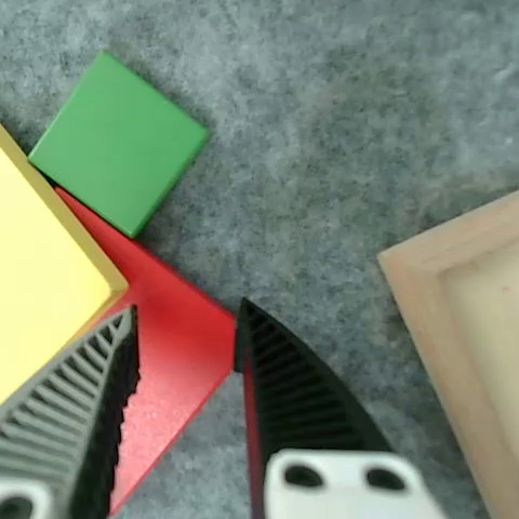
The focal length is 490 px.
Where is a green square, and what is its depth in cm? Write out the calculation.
Location: (119, 143)
Edge pixels: (63, 104), (173, 186)
Size in pixels = sqrt((173 - 63)^2 + (186 - 104)^2) = 137 px
True size ≈ 3.6 cm
Distance = focal length * true size / size in pixels = 490 * 3.6 / 137 = 12.9 cm
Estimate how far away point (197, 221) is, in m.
0.137
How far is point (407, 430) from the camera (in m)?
0.137
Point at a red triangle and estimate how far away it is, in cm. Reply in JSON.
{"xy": [169, 368], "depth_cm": 13.3}
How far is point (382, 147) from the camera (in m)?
0.130
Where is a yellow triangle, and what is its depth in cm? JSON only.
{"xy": [17, 260], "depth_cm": 12.9}
